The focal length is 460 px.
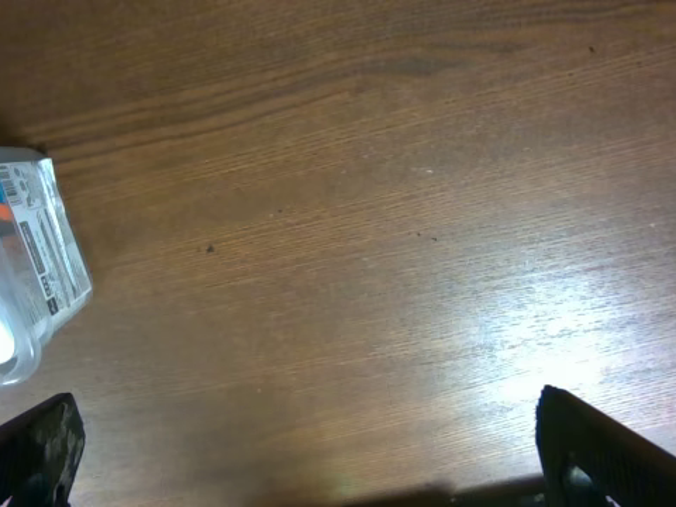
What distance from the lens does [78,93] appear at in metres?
0.278

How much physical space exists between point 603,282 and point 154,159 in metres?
0.316

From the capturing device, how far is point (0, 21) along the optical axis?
0.265 meters

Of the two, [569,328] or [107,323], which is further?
[569,328]

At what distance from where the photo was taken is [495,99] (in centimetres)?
29.7

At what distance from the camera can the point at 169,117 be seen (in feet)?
0.938

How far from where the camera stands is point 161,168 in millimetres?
293

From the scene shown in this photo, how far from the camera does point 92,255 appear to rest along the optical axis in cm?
30.4

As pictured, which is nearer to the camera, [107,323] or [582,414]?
[582,414]

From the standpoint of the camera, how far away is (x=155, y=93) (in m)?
0.282

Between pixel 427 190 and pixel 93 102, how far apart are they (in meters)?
0.225

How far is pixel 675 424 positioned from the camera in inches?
14.33

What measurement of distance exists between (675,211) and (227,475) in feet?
1.217

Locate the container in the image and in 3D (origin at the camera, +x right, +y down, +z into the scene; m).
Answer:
(35, 247), at (-0.170, -0.004, 0.240)

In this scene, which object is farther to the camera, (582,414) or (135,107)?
(135,107)

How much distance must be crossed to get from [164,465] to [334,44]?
1.094 ft

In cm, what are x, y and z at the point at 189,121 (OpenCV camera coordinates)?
(-9.6, -8.5, 28.7)

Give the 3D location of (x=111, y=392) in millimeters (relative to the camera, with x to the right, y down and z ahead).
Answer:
(-172, 105, 330)
